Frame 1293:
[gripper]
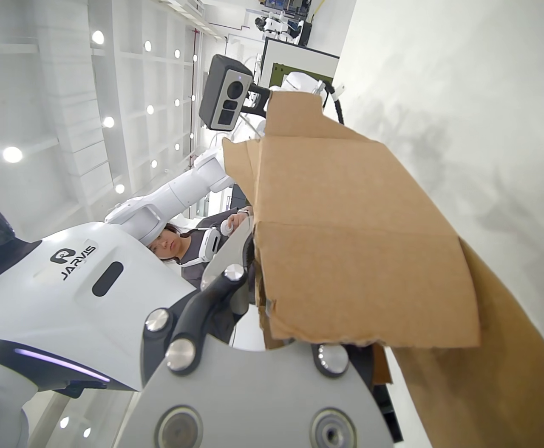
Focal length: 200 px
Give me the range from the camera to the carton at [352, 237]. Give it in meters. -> 0.079m
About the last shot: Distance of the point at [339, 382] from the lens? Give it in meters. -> 0.051m
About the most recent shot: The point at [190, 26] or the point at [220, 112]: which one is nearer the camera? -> the point at [220, 112]
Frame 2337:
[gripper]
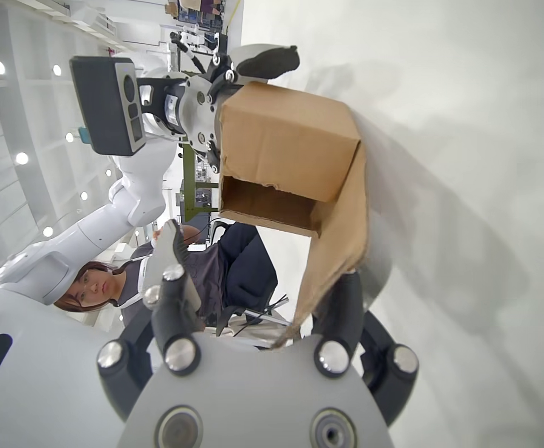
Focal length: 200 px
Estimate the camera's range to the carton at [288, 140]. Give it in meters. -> 0.112m
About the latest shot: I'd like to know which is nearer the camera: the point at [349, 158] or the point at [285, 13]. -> the point at [349, 158]
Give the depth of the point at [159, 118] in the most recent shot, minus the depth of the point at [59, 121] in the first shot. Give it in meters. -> -3.313m
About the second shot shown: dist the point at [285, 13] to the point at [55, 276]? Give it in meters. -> 0.651m
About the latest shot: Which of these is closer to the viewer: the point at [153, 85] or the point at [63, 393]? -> the point at [153, 85]
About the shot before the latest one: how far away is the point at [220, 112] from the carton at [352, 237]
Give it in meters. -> 0.186m
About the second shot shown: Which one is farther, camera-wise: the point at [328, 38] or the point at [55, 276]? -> the point at [55, 276]
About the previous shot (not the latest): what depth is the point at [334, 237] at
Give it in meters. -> 0.079m
